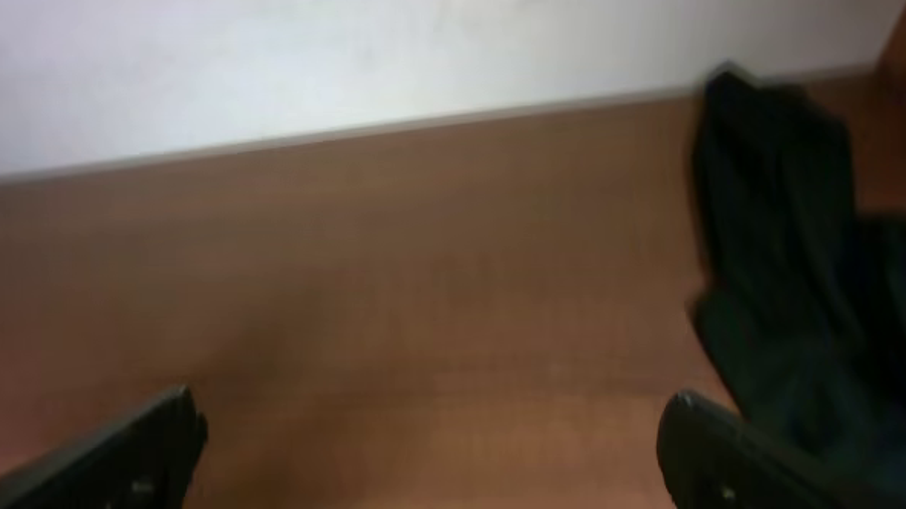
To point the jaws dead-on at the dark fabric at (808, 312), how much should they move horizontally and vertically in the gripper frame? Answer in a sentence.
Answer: It's 28.2 cm right and 13.6 cm down.
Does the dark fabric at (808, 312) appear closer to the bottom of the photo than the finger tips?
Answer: No.
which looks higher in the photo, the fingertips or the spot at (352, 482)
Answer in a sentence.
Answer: The fingertips are higher in the photo.
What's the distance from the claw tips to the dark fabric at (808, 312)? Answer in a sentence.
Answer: The gap is 39.4 cm.
